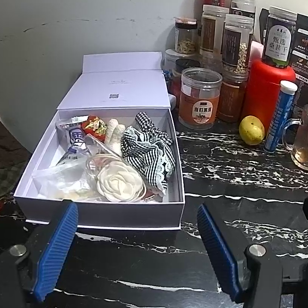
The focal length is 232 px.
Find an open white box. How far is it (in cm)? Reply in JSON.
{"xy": [98, 216], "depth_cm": 28.6}
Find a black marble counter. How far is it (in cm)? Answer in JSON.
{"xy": [136, 303], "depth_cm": 21.7}
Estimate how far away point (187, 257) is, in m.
0.263
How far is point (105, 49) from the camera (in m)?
0.639
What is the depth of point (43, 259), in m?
0.071
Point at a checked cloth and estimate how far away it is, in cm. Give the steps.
Position in the image: (147, 152)
Edge pixels: (126, 128), (171, 174)
Size in the image = √((171 − 126)² + (174 − 128)²) = 64 px
Real size ≈ 9.7 cm
Depth = focal length × real size ÷ size in the image = 232 × 9.7 ÷ 64 = 35.2 cm
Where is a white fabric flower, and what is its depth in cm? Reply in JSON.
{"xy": [118, 184], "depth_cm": 32.0}
